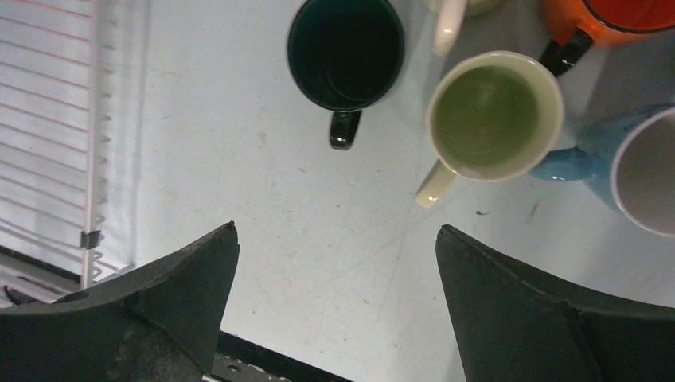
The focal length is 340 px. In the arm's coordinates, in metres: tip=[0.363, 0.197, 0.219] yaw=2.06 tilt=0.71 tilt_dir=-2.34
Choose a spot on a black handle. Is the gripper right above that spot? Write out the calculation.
Black handle: pixel (345, 119)
Going straight down, the gripper lands at: (390, 163)
Error right in the image ≈ -0.028 m
Error up in the image ≈ 0.045 m
Image right, in the arm's axes = (cos(yaw), sin(yaw)) = (cos(2.06), sin(2.06)) = (-0.470, 0.883)
Image up, in the arm's axes = (-sin(yaw), cos(yaw)) = (-0.883, -0.470)
Move = error right · image right + error up · image up = -0.028 · (-0.470, 0.883) + 0.045 · (-0.883, -0.470) = (-0.027, -0.046) m
Target = tip + move = (0.363, 0.197) + (-0.027, -0.046) = (0.336, 0.151) m
Distance to move = √((-0.027)² + (-0.046)²) = 0.053 m
Lined up (within 0.02 m)? 0.053 ≥ 0.02, so no
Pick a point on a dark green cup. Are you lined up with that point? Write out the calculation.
Dark green cup: pixel (345, 35)
Going straight down, the gripper lands at: (390, 163)
Error right in the image ≈ -0.043 m
Error up in the image ≈ 0.120 m
Image right, in the arm's axes = (cos(yaw), sin(yaw)) = (cos(2.06), sin(2.06)) = (-0.470, 0.883)
Image up, in the arm's axes = (-sin(yaw), cos(yaw)) = (-0.883, -0.470)
Move = error right · image right + error up · image up = -0.043 · (-0.470, 0.883) + 0.120 · (-0.883, -0.470) = (-0.086, -0.094) m
Target = tip + move = (0.363, 0.197) + (-0.086, -0.094) = (0.277, 0.103) m
Distance to move = √((-0.086)² + (-0.094)²) = 0.127 m
Lined up (within 0.02 m)? 0.127 ≥ 0.02, so no
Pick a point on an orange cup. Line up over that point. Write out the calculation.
Orange cup: pixel (587, 23)
Going straight down, the gripper lands at: (390, 163)
Error right in the image ≈ 0.132 m
Error up in the image ≈ 0.106 m
Image right, in the arm's axes = (cos(yaw), sin(yaw)) = (cos(2.06), sin(2.06)) = (-0.470, 0.883)
Image up, in the arm's axes = (-sin(yaw), cos(yaw)) = (-0.883, -0.470)
Move = error right · image right + error up · image up = 0.132 · (-0.470, 0.883) + 0.106 · (-0.883, -0.470) = (-0.156, 0.067) m
Target = tip + move = (0.363, 0.197) + (-0.156, 0.067) = (0.207, 0.264) m
Distance to move = √((-0.156)² + 0.067²) = 0.170 m
Lined up before the move (within 0.02 m)? 0.170 ≥ 0.02, so no
